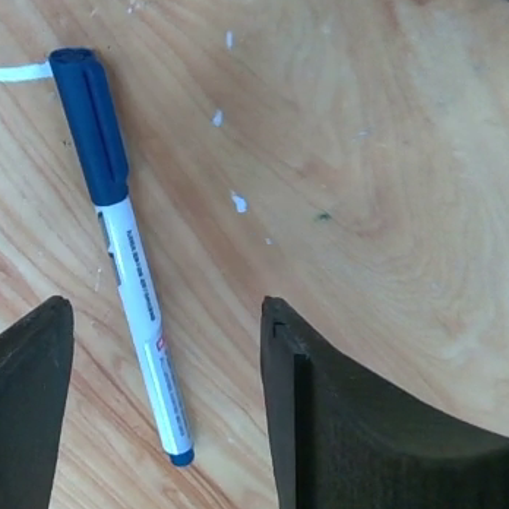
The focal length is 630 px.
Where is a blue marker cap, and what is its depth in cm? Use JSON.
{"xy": [82, 87], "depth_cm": 15.7}
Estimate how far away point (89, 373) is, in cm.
20.8
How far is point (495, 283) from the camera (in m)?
0.200
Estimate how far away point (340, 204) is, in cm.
18.6
